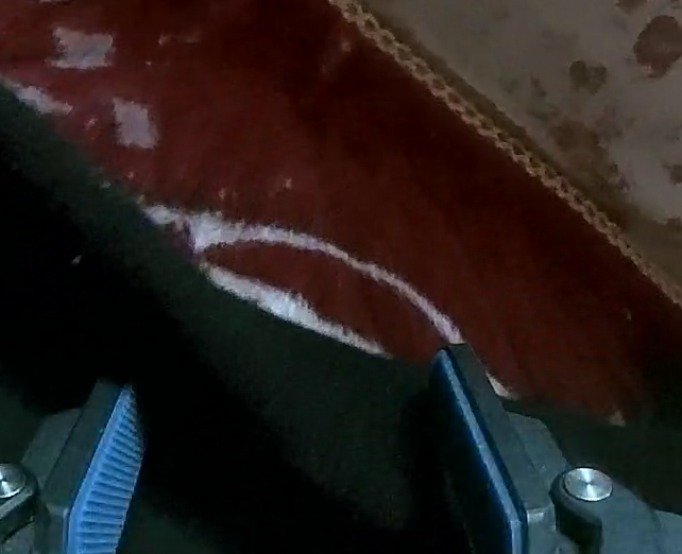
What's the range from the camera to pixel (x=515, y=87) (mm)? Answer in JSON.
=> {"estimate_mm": 222}
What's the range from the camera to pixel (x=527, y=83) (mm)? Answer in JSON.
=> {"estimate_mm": 220}
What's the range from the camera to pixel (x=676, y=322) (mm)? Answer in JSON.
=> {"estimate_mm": 268}
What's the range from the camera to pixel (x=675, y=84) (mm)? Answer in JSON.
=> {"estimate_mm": 212}
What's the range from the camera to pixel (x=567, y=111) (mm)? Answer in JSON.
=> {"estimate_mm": 225}
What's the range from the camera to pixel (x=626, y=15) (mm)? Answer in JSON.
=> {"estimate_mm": 200}
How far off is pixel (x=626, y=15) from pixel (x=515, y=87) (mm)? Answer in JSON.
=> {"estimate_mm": 49}
